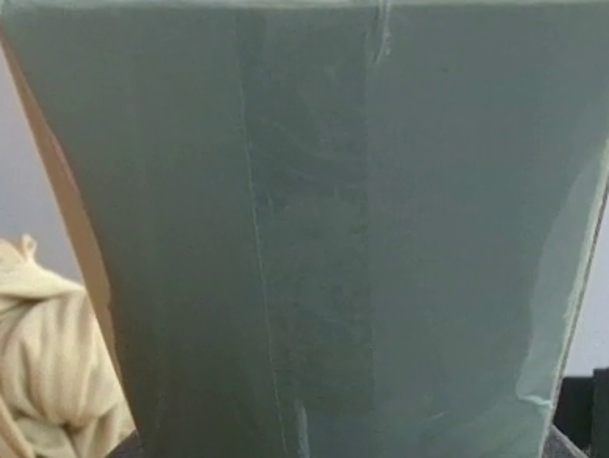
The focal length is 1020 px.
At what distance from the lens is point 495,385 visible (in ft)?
0.30

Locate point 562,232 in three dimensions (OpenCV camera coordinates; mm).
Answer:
(20, 0, 78)

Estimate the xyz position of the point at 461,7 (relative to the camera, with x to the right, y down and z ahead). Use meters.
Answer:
(0.010, -0.014, 0.065)

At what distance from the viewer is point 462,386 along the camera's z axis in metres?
0.09

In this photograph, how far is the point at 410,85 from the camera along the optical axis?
6.9cm

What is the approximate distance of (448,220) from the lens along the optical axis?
0.251 ft

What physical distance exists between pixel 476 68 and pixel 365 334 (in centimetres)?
2.7

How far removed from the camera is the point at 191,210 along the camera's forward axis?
0.255 feet

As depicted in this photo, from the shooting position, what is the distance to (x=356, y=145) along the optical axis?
2.84 inches

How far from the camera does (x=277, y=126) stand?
7.2 cm

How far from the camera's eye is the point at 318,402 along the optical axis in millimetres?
92

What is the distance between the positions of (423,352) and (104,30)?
0.125 ft

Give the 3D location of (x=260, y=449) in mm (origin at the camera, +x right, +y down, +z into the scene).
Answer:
(-4, 21, 98)

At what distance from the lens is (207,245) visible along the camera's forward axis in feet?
0.26
